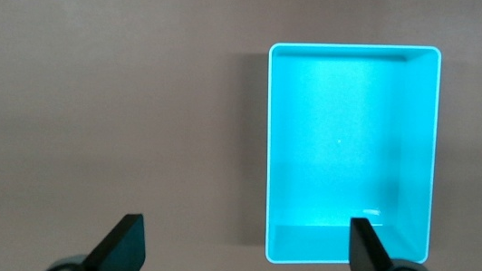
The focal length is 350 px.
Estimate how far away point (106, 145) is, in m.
0.594
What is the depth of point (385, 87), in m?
0.589
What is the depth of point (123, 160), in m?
0.597
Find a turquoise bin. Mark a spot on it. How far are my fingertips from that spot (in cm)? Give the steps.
Where the fingertips would meet: at (250, 224), depth: about 16.4 cm
Turquoise bin: at (354, 108), depth: about 59.2 cm
Ahead = object depth - fingertip depth = 59.2 - 16.4 = 42.8 cm
Right of the fingertips: about 14.8 cm
Down from the fingertips: about -4.0 cm
Total distance = sqrt(ahead^2 + right^2 + down^2) = sqrt(42.8^2 + 14.8^2 + (-4.0)^2) = 45.5 cm
